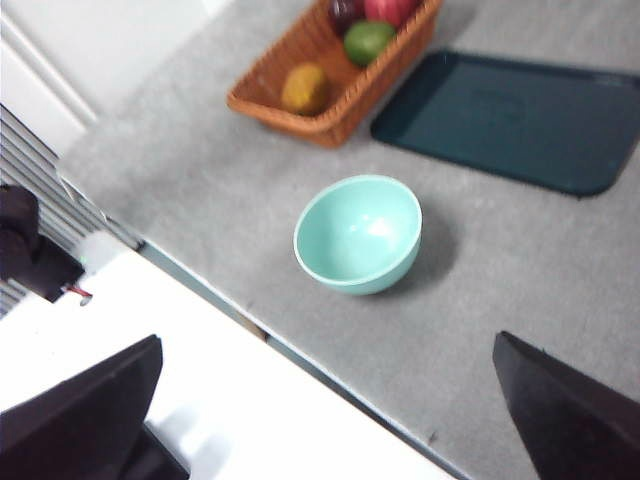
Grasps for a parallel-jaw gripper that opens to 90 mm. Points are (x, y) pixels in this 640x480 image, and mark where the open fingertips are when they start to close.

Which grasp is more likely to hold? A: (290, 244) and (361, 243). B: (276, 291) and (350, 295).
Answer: A

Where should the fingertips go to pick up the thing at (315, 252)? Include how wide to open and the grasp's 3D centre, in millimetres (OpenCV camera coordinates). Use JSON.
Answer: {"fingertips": [[371, 238], [430, 209]], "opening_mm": 62, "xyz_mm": [68, -14, 422]}

